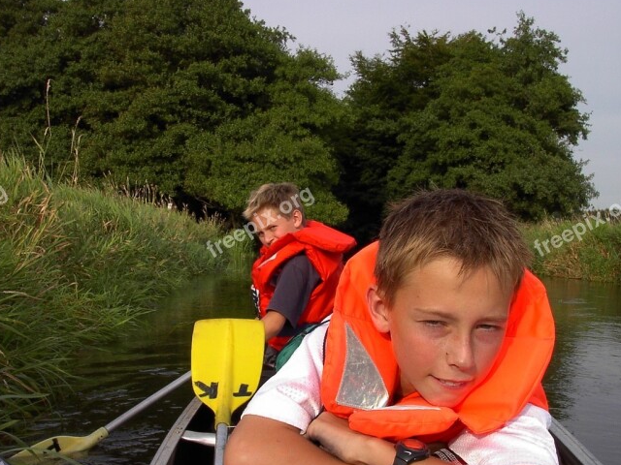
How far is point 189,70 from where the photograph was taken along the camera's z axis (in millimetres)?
23017

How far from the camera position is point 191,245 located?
12.3m

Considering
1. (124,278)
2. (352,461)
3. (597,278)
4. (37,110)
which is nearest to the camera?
(352,461)

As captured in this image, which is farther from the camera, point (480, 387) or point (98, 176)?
point (98, 176)

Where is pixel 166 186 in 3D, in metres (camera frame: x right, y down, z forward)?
(-4.62, -1.48, 22.67)

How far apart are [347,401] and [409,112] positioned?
30.3 metres

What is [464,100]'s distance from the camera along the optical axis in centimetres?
2802

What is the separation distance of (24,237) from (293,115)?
2034 centimetres

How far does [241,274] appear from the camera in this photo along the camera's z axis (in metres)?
14.0

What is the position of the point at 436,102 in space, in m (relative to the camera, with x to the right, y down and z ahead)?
(5.00, -5.20, 28.74)

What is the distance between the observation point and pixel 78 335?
5084mm

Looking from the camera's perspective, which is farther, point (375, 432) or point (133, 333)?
point (133, 333)

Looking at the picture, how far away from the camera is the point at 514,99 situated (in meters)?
29.0

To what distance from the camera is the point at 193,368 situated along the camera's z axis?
275cm

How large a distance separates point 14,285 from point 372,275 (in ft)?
9.31

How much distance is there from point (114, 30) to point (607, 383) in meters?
21.9

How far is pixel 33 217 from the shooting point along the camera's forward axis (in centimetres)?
499

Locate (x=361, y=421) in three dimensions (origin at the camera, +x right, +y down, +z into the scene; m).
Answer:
(0.11, 0.42, 1.57)

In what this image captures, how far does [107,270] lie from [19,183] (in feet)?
6.58

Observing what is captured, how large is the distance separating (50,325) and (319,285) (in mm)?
1908

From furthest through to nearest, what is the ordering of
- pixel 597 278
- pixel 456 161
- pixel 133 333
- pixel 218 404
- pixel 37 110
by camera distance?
pixel 456 161
pixel 37 110
pixel 597 278
pixel 133 333
pixel 218 404

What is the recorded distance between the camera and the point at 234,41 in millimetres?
23901

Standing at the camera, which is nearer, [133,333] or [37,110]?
[133,333]
